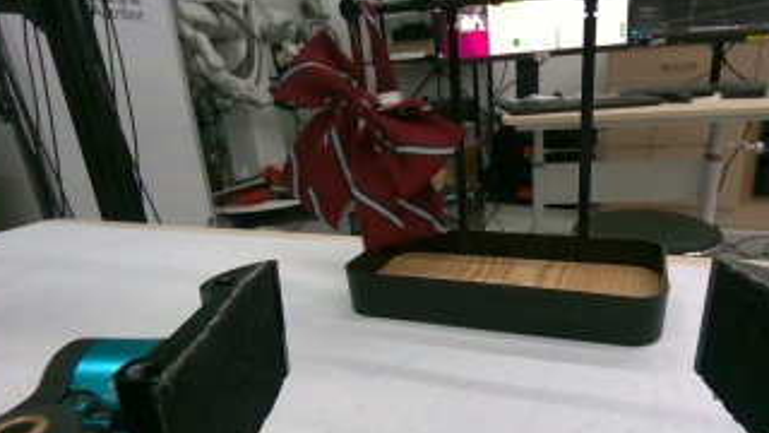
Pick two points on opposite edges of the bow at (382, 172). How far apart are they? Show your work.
Actual size: about 14.9 cm
Opposite edges: (289, 64), (434, 233)
Size in pixels = sqrt((434 - 289)^2 + (233 - 64)^2) = 223 px
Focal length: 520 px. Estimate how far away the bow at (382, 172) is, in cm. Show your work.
Distance from the camera = focal length * actual size / size in pixels = 520 * 14.9 / 223 = 34.7 cm
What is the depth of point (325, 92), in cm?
33.6
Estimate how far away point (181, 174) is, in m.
2.285
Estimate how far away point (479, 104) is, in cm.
295.8
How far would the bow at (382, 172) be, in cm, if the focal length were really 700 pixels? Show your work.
Distance from the camera = focal length * actual size / size in pixels = 700 * 14.9 / 223 = 46.8 cm
